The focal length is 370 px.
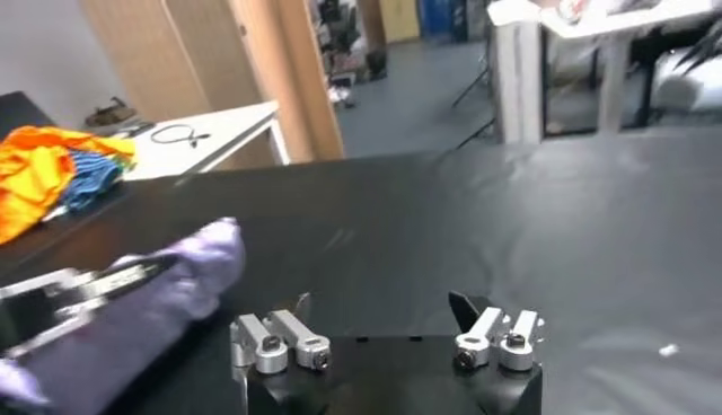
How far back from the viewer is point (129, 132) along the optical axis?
4.713 ft

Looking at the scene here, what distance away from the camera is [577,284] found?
0.32 m

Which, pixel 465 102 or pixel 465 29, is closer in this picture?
pixel 465 102

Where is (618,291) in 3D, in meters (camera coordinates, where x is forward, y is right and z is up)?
(0.305, 0.212, -0.064)

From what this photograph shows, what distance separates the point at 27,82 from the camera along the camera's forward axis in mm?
3182

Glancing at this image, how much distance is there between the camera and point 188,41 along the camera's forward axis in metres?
2.09

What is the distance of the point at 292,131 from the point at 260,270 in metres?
1.99

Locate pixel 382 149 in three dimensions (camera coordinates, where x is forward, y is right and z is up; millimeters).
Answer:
(2851, 150, 496)

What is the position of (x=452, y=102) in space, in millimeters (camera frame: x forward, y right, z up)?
(3405, 822, 1029)

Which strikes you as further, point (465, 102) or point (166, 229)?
point (465, 102)

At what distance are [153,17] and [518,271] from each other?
2457mm

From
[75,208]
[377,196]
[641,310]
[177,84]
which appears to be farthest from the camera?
[177,84]

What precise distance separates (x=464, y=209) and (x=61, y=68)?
4.37 metres

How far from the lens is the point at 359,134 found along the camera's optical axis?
10.747ft

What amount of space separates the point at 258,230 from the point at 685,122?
8.378 feet

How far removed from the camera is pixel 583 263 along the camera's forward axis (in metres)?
0.34

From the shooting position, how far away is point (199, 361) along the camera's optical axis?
34.8cm

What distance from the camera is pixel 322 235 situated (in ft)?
1.61

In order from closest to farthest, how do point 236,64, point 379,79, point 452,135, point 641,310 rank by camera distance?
point 641,310, point 236,64, point 452,135, point 379,79

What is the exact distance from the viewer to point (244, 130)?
3.811ft

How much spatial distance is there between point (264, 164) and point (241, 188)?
1.71m

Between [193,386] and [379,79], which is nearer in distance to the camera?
[193,386]

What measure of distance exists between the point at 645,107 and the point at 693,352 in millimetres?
2208
